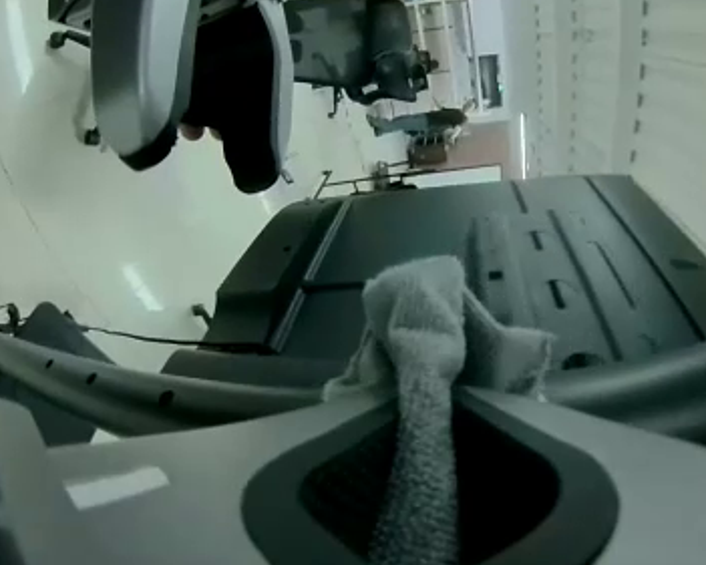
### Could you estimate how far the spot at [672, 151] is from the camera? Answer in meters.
About 1.211 m

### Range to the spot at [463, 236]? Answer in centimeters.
About 40.4 cm

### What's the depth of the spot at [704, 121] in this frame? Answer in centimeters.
About 84.0 cm

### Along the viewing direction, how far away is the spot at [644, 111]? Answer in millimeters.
About 1407 mm

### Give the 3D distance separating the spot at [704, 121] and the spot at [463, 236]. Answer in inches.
About 81.5 in

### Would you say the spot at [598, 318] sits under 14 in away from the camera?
Yes

